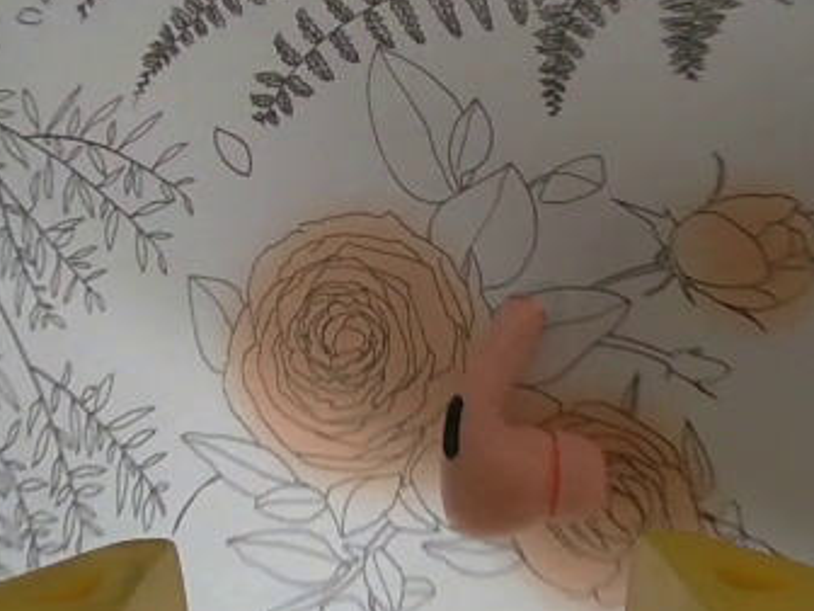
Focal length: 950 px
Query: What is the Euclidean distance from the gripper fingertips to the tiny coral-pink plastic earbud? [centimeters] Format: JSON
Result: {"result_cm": 3.4}
